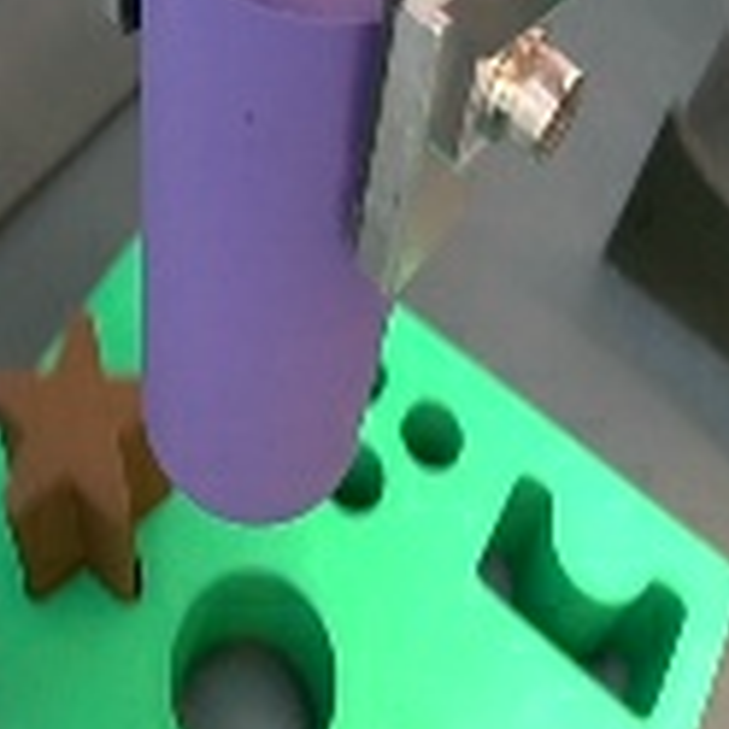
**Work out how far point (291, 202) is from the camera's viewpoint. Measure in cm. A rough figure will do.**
Roughly 14 centimeters from the viewpoint.

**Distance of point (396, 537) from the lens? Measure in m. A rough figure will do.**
0.32 meters from the camera.

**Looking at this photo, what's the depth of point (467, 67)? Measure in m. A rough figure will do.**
Around 0.12 meters.

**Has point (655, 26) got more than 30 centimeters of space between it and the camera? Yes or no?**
yes

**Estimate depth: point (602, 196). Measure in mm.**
Point (602, 196) sits about 464 millimeters away.

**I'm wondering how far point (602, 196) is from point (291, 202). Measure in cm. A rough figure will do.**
35 centimeters

